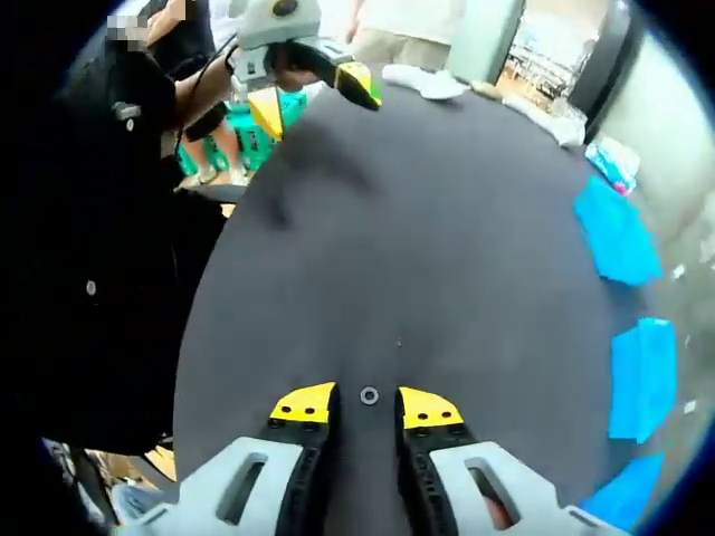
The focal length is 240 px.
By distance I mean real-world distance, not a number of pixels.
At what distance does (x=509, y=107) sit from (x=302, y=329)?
55.5 centimetres

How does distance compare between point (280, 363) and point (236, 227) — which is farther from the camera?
point (236, 227)

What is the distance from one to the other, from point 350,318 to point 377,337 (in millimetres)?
19

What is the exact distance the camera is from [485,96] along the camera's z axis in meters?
0.341

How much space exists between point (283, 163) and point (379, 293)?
0.486 feet

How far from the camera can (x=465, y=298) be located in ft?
0.483

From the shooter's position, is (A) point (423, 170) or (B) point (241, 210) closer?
(B) point (241, 210)

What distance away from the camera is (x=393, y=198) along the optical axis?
0.178 m

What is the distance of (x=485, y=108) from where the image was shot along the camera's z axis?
0.996 ft

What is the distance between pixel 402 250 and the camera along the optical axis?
0.519 feet

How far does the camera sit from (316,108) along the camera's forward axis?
0.791ft

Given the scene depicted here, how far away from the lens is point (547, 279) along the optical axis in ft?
0.527

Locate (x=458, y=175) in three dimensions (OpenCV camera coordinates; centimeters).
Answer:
(8.6, -9.5, 20.0)

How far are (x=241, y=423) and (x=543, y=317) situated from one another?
22.0 centimetres

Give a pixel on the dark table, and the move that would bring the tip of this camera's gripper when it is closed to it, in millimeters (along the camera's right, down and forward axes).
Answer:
[447, 246], offset (46, -76, 36)

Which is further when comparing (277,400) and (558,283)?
(558,283)

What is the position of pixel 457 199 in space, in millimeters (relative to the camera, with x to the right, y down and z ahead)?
(76, -65, 186)

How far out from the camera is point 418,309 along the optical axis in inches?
5.56
